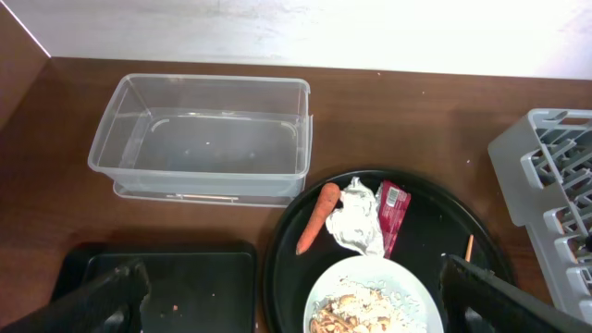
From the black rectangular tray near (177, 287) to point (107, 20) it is 53.7 cm.
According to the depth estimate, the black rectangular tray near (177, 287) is 44.1 cm from the camera.
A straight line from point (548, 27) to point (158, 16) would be 75.3 cm long.
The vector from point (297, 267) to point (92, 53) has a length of 65.4 cm.
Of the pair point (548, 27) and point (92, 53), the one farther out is point (92, 53).
